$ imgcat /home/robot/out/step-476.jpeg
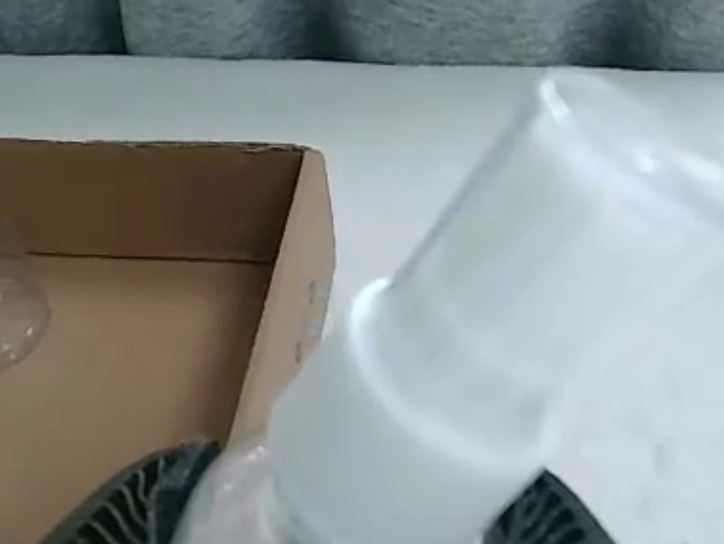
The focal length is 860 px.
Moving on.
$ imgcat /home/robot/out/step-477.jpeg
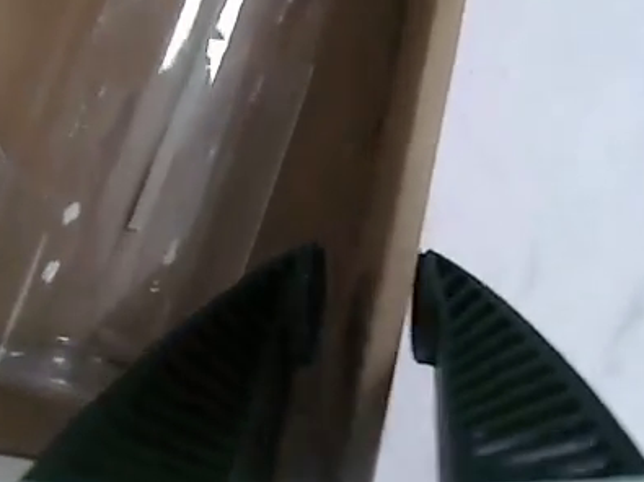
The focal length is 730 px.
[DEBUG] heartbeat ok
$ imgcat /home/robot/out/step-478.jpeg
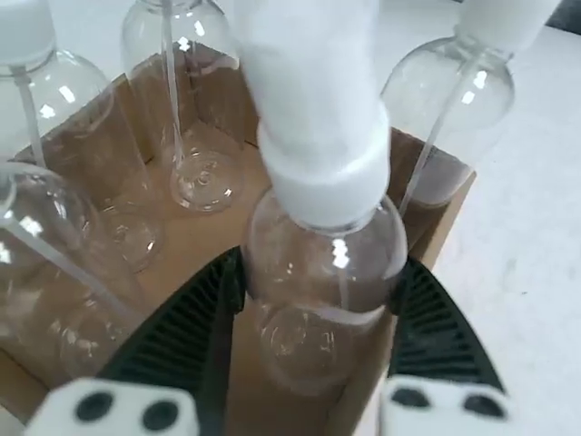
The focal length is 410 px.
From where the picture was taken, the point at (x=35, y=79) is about 11.7 centimetres away.
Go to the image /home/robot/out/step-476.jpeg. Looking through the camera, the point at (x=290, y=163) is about 28.8 centimetres away.
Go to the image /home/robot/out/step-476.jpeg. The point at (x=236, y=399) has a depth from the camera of 28.6 centimetres.
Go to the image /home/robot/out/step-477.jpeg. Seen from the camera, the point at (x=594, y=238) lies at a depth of 16.1 centimetres.
